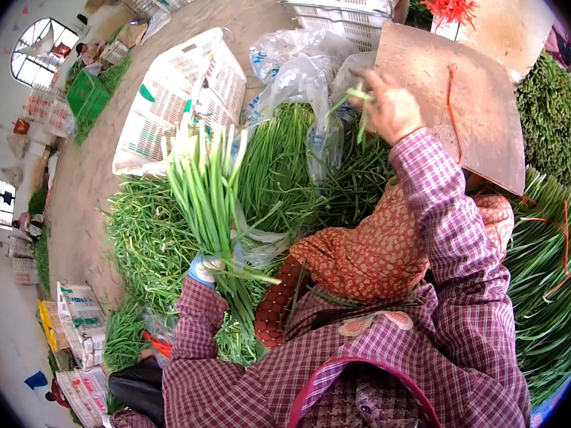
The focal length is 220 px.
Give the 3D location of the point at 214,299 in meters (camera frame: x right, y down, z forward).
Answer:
(-0.132, 0.162, 0.374)

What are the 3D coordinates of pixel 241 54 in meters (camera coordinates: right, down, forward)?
(-0.258, -0.948, 1.029)

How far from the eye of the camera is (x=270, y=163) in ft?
2.394

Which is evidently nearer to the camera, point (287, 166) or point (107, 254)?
point (287, 166)

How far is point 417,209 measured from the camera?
283 mm

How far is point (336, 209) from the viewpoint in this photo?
623 millimetres

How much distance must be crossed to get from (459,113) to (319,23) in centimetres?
74.5

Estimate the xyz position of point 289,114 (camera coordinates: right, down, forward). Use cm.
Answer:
(1.4, -35.7, 73.4)

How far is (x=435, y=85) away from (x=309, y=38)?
0.515 m

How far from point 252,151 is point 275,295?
502mm

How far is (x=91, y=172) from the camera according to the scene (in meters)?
1.119

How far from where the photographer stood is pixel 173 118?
0.933 meters

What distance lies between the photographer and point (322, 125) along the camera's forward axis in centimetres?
57.1

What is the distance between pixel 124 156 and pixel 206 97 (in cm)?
42.9

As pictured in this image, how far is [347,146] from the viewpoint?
0.748m

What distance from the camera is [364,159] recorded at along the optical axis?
66.7 cm

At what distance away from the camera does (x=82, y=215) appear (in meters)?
1.042

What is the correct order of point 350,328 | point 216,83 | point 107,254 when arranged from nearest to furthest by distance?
point 350,328, point 216,83, point 107,254

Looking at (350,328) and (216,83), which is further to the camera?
(216,83)

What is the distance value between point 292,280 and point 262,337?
147mm

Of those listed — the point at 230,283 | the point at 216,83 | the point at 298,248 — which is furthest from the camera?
the point at 216,83

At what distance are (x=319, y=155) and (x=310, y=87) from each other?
201 millimetres
